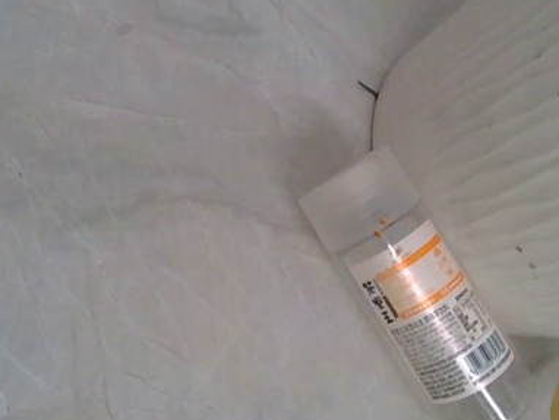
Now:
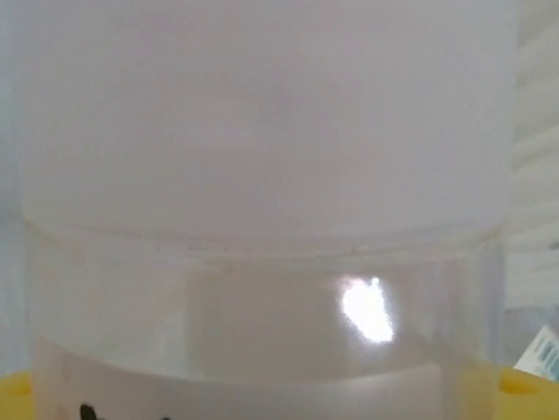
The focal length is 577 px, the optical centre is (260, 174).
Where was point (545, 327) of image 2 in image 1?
out of view
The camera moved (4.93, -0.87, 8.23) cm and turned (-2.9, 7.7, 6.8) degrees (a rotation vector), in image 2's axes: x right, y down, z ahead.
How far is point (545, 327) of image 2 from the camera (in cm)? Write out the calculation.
Match in image 1: out of view, so can't triangulate
Depth ~ 27.2 cm
